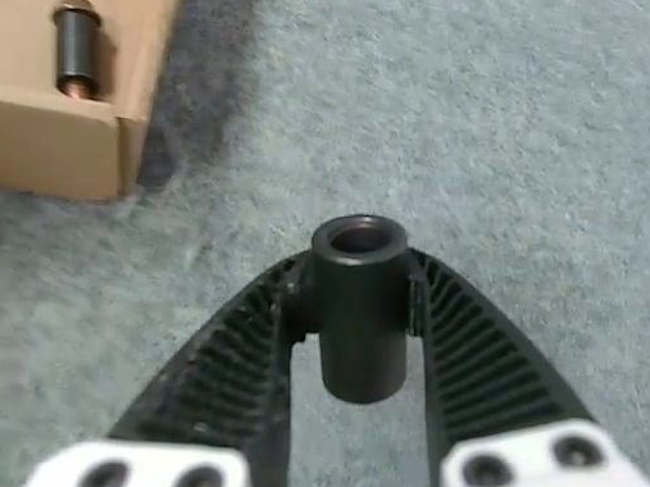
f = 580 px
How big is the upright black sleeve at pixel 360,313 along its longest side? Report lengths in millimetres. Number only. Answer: 42
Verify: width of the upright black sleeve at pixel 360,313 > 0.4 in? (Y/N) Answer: Y
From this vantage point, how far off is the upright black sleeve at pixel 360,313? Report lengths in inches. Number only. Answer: 4.7
